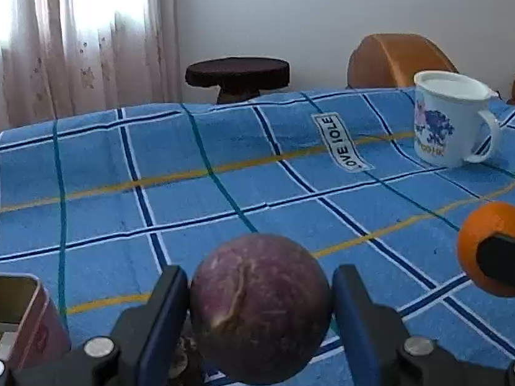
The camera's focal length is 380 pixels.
Across, is the purple fruit bigger than 7 centimeters? Answer: no
Tell me how far into the scene the purple fruit sits, measured from the camera. Report lengths in centimetres. Answer: 9.7
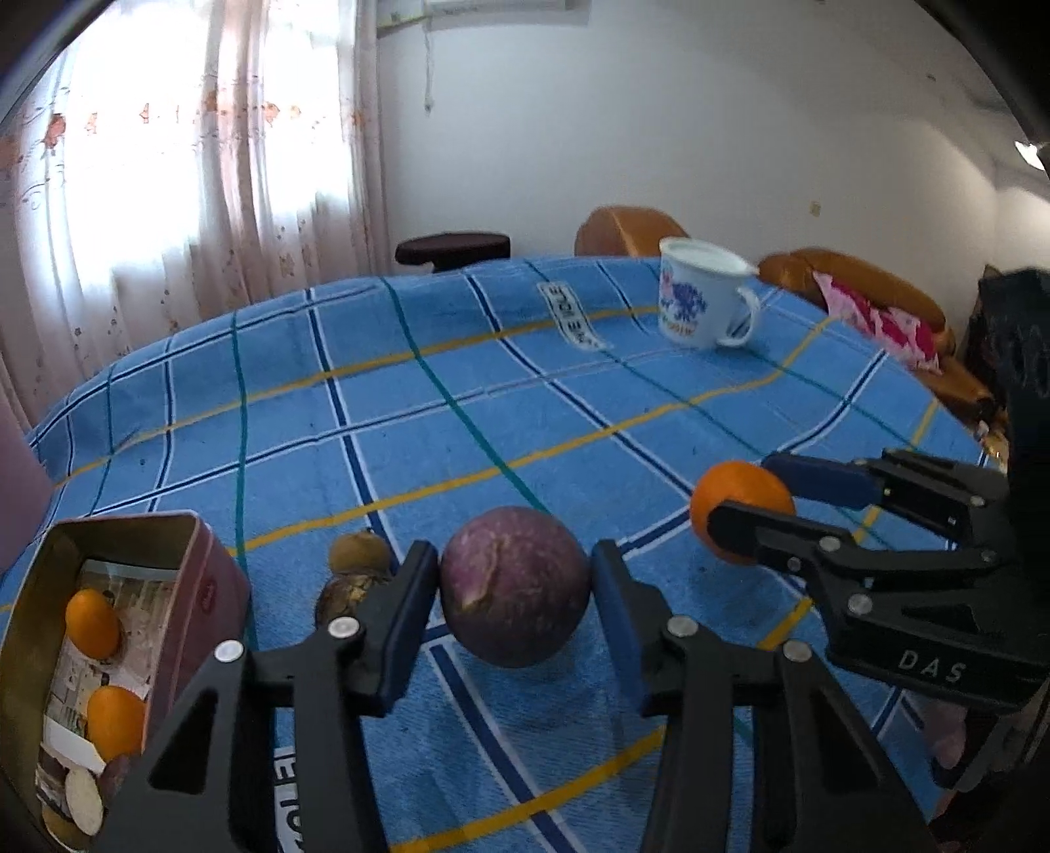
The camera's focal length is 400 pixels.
Tell me how far into the scene the orange sits, measured from the camera. Report lengths in centimetres. Answer: 13.4
